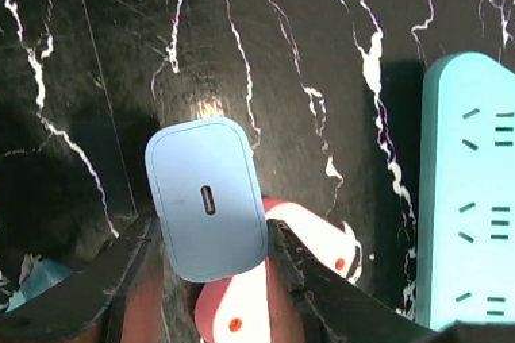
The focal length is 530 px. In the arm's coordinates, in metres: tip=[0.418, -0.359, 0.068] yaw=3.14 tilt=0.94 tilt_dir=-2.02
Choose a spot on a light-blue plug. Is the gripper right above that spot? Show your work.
Light-blue plug: at (206, 196)
Going straight down, the gripper lands at: (216, 231)
Gap right in the image ≈ -0.008 m
Gap up in the image ≈ 0.011 m
Image right, in the arm's axes = (cos(yaw), sin(yaw)) = (cos(3.14), sin(3.14)) = (-1.000, 0.002)
Image up, in the arm's axes = (-sin(yaw), cos(yaw)) = (-0.002, -1.000)
Move = gap right × image right + gap up × image up = -0.008 × (-1.000, 0.002) + 0.011 × (-0.002, -1.000) = (0.008, -0.011) m
New position = tip + move = (0.418, -0.359) + (0.008, -0.011) = (0.426, -0.370) m
Length of the move = √(0.008² + (-0.011)²) = 0.014 m
Lined up (within 0.02 m)? 0.014 < 0.02, so yes
